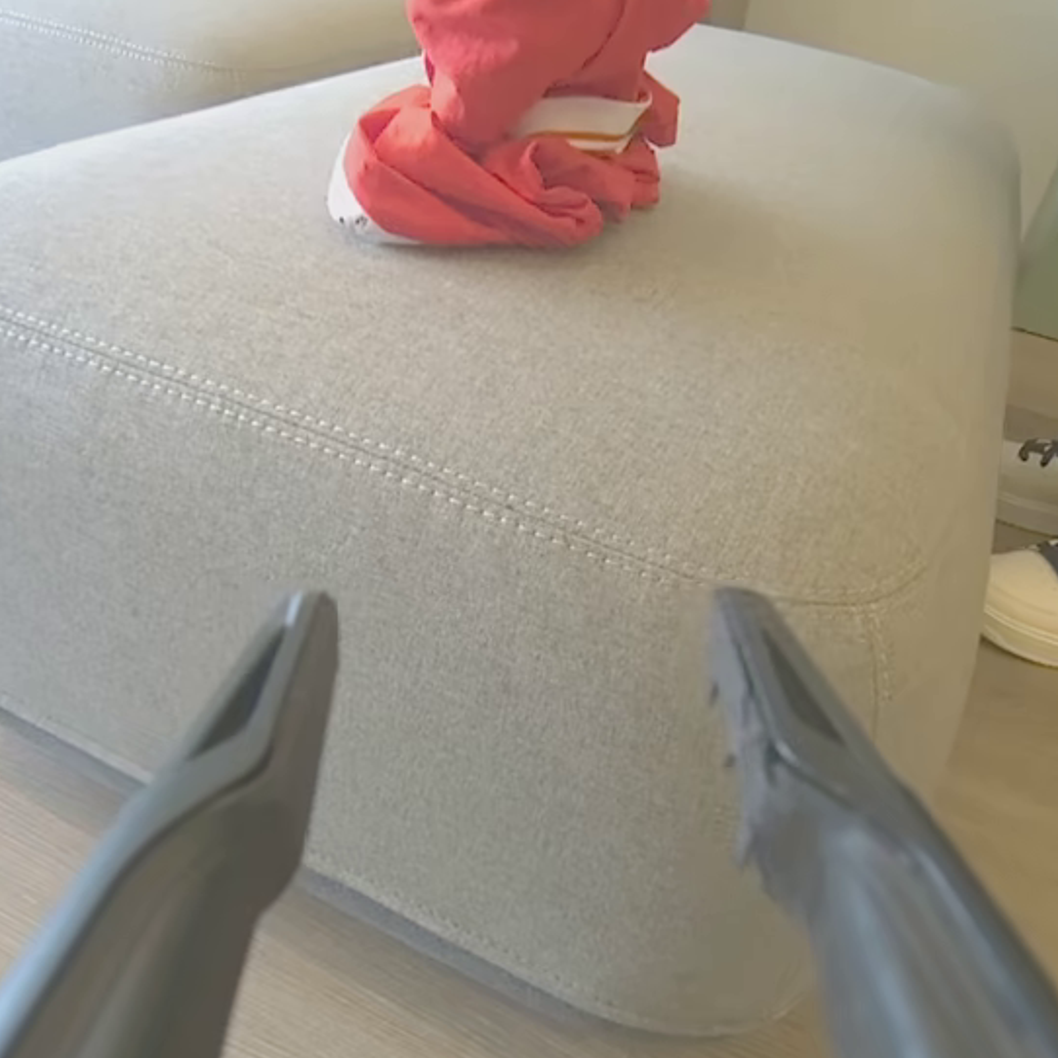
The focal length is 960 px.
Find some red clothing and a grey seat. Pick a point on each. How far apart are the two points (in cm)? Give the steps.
Red clothing: pixel (508, 123), depth ≈ 41.6 cm
Grey seat: pixel (403, 414), depth ≈ 36.0 cm
Gap in the image plane ≈ 13.7 cm
Depth gap = 41.6 − 36.0 = 5.6 cm
Total distance = √(gap in the image plane² + depth gap²) = √(13.7² + 5.6²) = 14.8 cm
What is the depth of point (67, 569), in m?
0.42
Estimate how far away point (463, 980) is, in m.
0.54
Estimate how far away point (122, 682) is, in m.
0.44
